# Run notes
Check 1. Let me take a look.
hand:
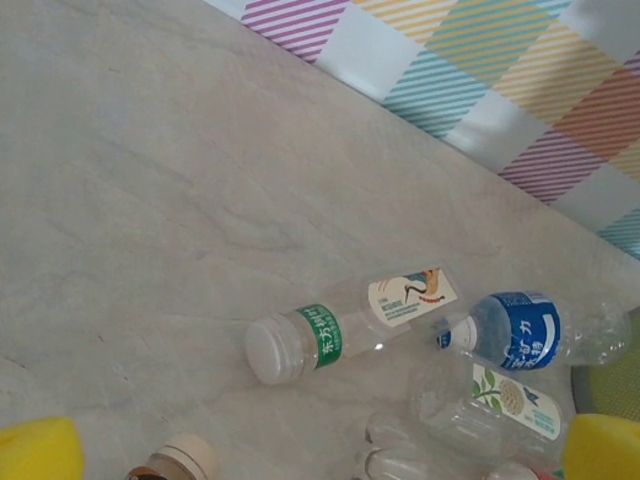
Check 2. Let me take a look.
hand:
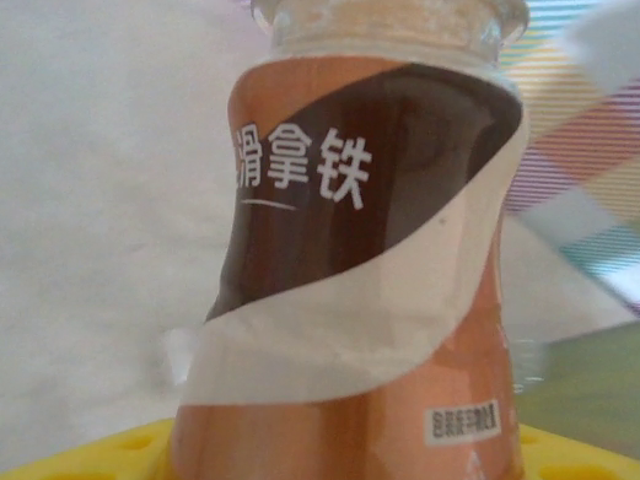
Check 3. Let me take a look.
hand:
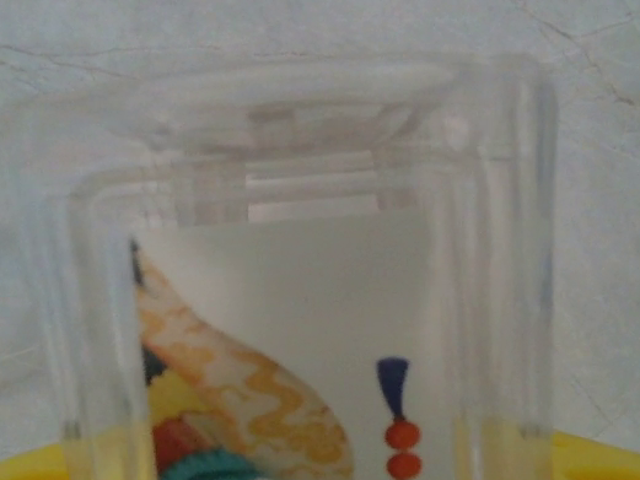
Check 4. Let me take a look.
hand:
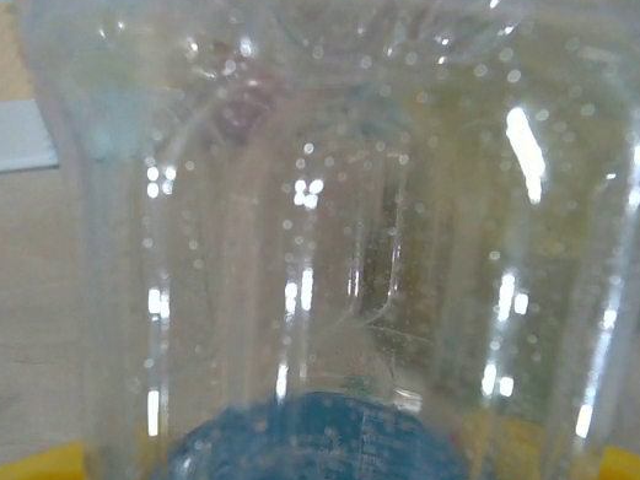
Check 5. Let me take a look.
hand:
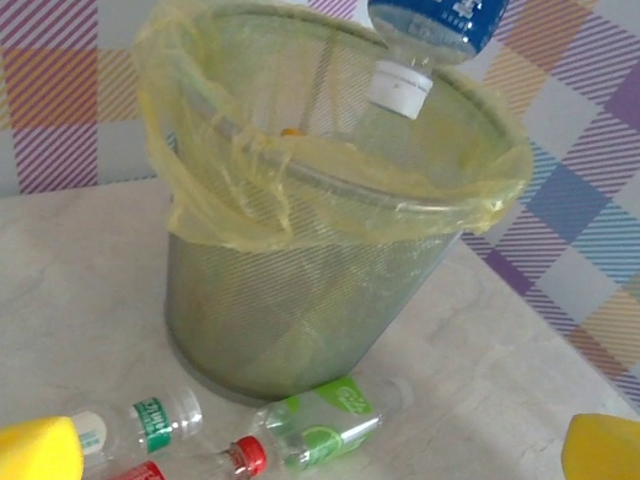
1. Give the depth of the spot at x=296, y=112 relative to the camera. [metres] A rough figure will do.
Roughly 0.49 meters from the viewpoint.
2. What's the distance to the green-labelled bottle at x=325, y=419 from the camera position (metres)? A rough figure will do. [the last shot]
Roughly 0.40 meters.
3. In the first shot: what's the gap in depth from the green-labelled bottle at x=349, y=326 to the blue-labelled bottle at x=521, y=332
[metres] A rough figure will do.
Roughly 0.07 meters.
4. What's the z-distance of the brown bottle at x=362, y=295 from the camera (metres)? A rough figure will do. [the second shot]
Its depth is about 0.06 meters.
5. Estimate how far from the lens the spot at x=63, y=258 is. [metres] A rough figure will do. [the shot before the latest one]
The depth is 0.43 meters.
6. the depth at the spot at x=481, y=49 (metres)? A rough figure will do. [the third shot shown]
The spot at x=481, y=49 sits about 0.10 meters away.
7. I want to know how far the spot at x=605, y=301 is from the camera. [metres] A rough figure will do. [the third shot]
It's roughly 0.10 meters from the lens.
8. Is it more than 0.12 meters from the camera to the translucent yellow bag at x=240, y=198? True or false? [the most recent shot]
true
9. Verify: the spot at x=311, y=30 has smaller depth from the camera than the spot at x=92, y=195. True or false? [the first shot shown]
false
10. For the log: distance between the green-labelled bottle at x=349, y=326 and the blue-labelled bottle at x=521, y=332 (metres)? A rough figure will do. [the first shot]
Looks like 0.15 meters.
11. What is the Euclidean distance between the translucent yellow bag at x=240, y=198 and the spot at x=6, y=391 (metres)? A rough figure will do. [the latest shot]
Somewhere around 0.28 meters.
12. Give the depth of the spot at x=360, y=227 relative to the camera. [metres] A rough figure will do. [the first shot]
Around 0.43 meters.
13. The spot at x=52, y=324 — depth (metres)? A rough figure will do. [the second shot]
I'd estimate 0.30 meters.
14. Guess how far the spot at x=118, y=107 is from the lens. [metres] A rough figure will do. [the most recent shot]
Roughly 0.56 meters.
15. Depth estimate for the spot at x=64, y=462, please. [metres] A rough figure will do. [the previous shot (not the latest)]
Estimated at 0.07 meters.
